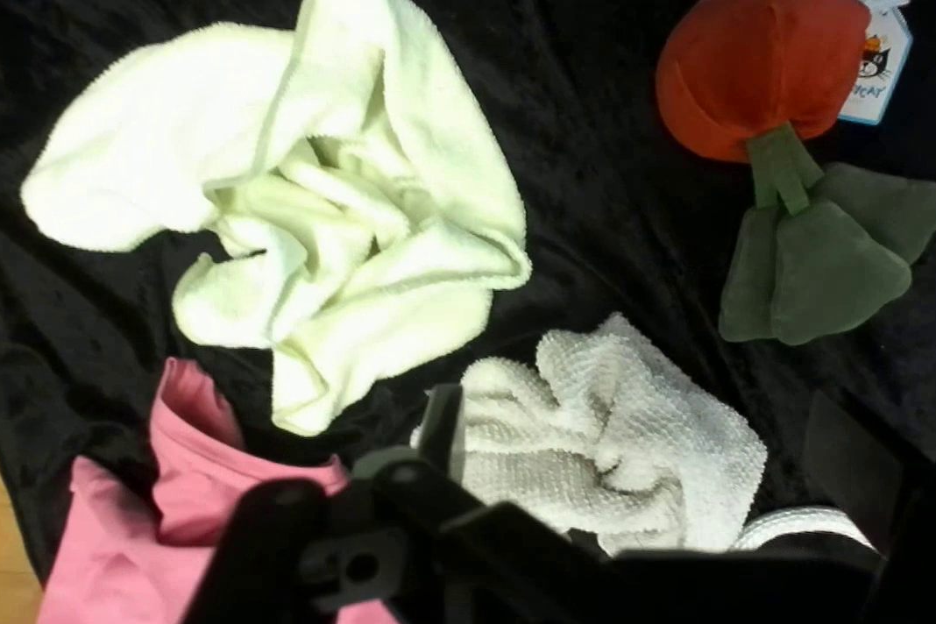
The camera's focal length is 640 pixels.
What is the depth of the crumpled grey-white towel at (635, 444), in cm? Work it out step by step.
Actual span ~ 16.6 cm
Opposite edges: (464, 372), (755, 494)
Apparent span = sqrt((755 - 464)**2 + (494 - 372)**2) = 316 px
Distance from the camera = focal length * actual span / apparent span = 640 * 16.6 / 316 = 33.6 cm
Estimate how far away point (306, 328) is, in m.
0.338
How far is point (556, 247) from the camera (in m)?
0.349
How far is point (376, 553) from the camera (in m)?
0.113
